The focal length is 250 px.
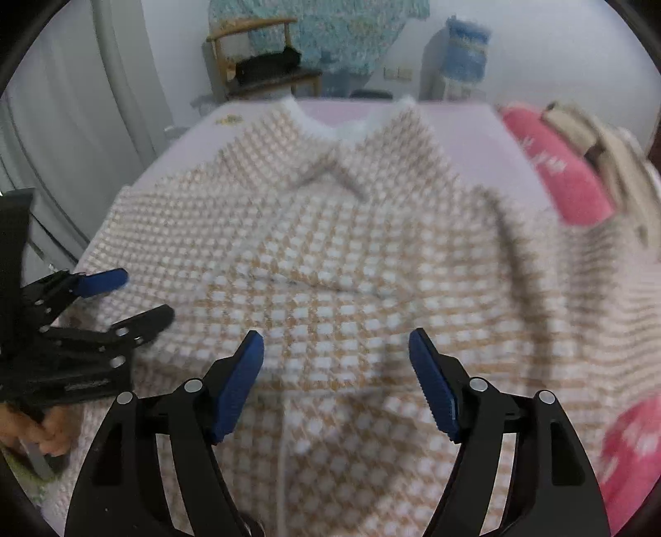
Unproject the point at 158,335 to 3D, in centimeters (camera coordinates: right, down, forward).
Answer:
(-12.0, 4.2, 13.6)

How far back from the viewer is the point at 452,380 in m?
0.07

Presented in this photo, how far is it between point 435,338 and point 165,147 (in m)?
1.65

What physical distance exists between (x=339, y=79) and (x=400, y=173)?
4.598ft

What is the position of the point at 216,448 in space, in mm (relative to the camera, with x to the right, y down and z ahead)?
(-63, 91, 97)

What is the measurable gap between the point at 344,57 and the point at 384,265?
5.067ft

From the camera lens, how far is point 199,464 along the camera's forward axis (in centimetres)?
4.1

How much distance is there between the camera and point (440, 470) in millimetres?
90

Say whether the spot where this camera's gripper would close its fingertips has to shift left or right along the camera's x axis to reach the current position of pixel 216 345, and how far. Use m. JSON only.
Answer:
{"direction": "left", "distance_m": 0.071}

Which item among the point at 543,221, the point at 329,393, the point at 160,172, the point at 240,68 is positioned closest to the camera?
the point at 329,393

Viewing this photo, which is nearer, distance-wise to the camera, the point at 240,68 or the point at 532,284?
the point at 532,284

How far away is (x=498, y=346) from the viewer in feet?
0.41

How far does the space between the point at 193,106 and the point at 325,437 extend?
5.619ft

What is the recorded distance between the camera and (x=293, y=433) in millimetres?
106

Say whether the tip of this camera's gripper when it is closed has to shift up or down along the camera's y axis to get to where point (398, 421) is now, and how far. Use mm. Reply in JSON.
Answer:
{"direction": "down", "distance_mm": 37}

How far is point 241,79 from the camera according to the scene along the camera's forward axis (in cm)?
79.1

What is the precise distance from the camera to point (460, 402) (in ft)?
0.21

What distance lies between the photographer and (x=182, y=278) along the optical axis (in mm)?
160

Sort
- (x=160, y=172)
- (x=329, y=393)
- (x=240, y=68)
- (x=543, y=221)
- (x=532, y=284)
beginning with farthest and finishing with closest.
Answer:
(x=240, y=68), (x=160, y=172), (x=543, y=221), (x=532, y=284), (x=329, y=393)

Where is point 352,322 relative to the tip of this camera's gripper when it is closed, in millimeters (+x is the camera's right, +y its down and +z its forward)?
(7, -9, 10)

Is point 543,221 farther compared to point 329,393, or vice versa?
point 543,221

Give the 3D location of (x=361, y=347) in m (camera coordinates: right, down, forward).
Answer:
(0.013, 0.039, 0.130)

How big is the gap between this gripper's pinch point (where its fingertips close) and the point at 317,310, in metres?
0.02

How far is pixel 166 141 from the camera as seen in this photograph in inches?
42.51

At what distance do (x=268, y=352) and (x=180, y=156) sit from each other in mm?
371

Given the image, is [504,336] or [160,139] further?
[160,139]

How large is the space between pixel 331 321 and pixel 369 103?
429mm
